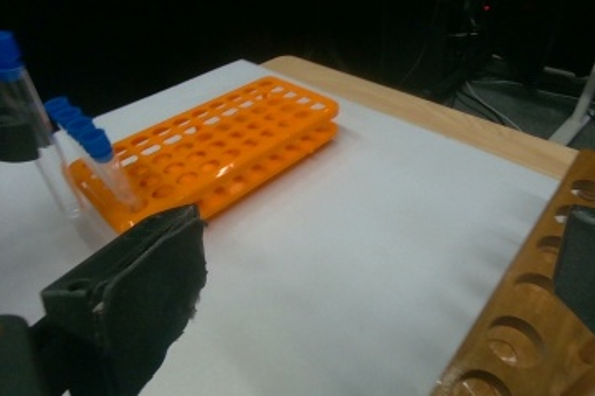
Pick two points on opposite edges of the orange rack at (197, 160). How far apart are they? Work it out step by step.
Actual span ≈ 24.1 cm
Edge pixels: (96, 209), (335, 103)
Apparent span = sqrt((335 - 96)^2 + (209 - 103)^2) = 261 px
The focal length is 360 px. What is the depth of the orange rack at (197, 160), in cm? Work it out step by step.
Distance = focal length * actual span / apparent span = 360 * 24.1 / 261 = 33.2 cm
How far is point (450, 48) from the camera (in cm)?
162.1
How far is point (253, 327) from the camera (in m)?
0.25
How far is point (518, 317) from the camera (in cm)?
15.6
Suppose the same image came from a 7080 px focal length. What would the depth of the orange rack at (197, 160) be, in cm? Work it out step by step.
Distance = focal length * actual span / apparent span = 7080 * 24.1 / 261 = 653.7 cm
